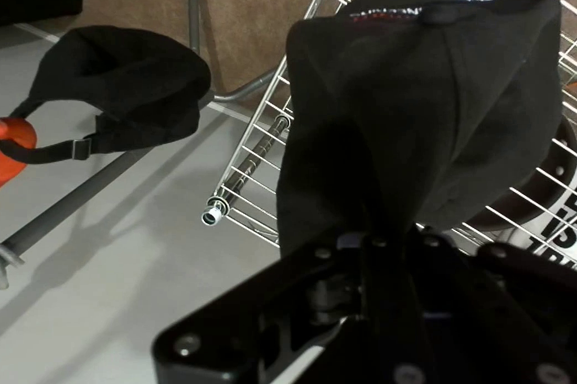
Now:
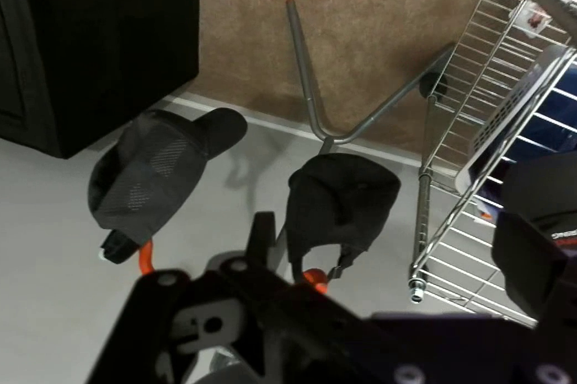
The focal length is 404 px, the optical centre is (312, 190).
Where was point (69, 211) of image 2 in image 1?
out of view
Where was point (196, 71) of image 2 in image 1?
[79, 8]
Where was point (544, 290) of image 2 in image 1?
on the gripper
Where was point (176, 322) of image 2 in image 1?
on the gripper
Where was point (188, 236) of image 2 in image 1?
hidden
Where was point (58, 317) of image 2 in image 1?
out of view
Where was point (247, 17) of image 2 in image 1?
out of view
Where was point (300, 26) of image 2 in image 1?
out of view
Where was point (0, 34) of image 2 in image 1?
out of view
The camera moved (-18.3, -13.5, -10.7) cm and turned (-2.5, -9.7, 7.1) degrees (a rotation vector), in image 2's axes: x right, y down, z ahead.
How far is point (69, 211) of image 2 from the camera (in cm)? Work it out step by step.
Same point in image 1: out of view, so can't triangulate
Estimated depth ≈ 106.0 cm
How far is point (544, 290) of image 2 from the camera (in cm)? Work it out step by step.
Same point in image 1: it moves with the camera, so can't triangulate
Estimated depth ≈ 12.7 cm
